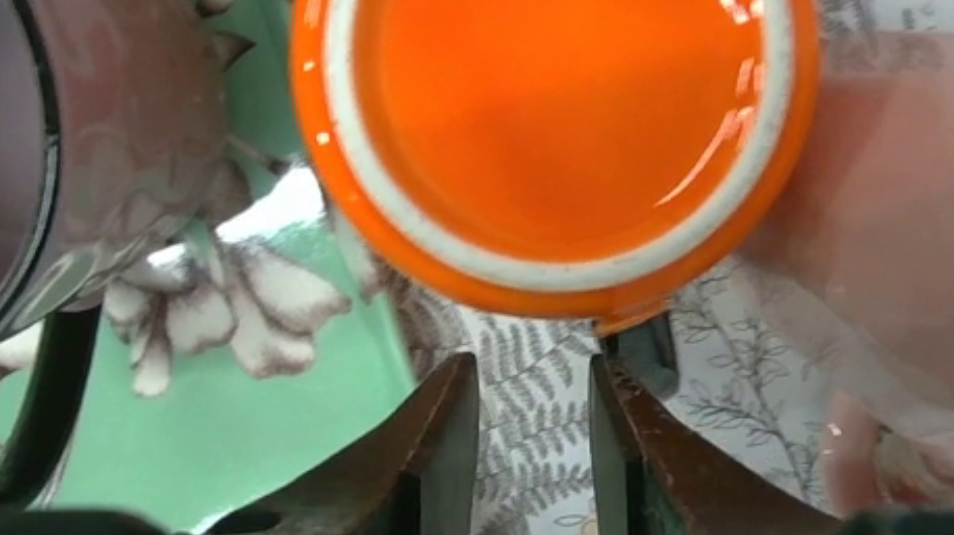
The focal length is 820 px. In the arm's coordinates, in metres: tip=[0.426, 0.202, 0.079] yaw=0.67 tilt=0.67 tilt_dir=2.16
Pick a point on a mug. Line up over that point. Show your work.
Mug: at (44, 128)
Going straight down, the gripper lands at: (515, 294)
Gap right in the image ≈ -0.069 m
Gap up in the image ≈ 0.046 m
Image right, in the arm's axes = (cos(yaw), sin(yaw)) = (cos(0.67), sin(0.67)) = (0.784, 0.621)
Image up, in the arm's axes = (-sin(yaw), cos(yaw)) = (-0.621, 0.784)
Move = gap right * image right + gap up * image up = -0.069 * (0.784, 0.621) + 0.046 * (-0.621, 0.784) = (-0.083, -0.007) m
New position = tip + move = (0.426, 0.202) + (-0.083, -0.007) = (0.343, 0.195) m
Distance to move = sqrt((-0.083)^2 + (-0.007)^2) = 0.083 m
Lined up before moving (within 0.02 m)? 0.083 >= 0.02, so no
